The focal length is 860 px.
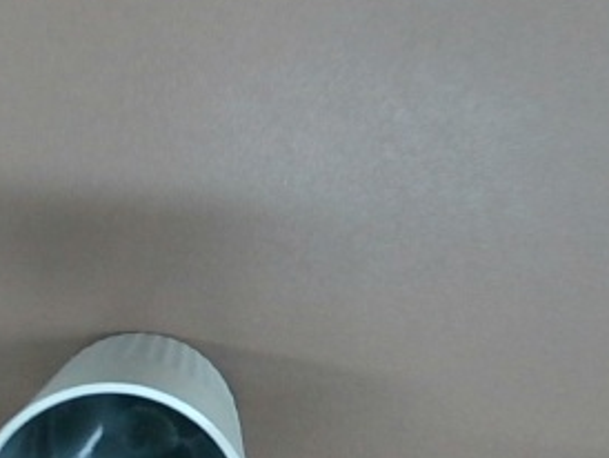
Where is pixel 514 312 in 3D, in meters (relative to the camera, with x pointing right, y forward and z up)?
(0.080, 0.336, -0.032)

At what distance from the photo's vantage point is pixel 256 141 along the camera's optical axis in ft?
1.06

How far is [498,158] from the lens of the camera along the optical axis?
0.33m

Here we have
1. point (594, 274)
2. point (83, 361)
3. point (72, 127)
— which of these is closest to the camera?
point (83, 361)

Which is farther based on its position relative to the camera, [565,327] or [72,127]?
[565,327]

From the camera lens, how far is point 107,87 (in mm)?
316

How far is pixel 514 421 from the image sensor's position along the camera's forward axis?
339mm

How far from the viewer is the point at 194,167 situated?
0.32 metres

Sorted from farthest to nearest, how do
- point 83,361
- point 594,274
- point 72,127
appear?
1. point 594,274
2. point 72,127
3. point 83,361

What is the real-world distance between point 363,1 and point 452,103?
5.0 centimetres

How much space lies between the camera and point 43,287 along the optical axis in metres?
0.32

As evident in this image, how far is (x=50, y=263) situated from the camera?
319 mm

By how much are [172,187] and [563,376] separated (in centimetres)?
16.7

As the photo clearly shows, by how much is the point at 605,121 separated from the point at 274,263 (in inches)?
5.32

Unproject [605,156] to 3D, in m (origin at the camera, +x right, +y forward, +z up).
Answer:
(0.113, 0.335, 0.027)

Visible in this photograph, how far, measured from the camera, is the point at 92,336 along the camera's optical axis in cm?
32.2

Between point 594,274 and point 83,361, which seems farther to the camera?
point 594,274

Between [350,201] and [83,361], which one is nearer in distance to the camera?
[83,361]

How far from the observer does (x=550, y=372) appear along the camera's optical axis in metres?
0.34

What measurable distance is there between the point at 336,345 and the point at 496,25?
134 millimetres

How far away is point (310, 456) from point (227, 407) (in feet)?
0.19

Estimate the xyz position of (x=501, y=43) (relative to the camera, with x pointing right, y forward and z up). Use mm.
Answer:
(72, 328, 69)

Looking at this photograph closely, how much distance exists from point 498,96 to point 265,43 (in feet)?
0.29
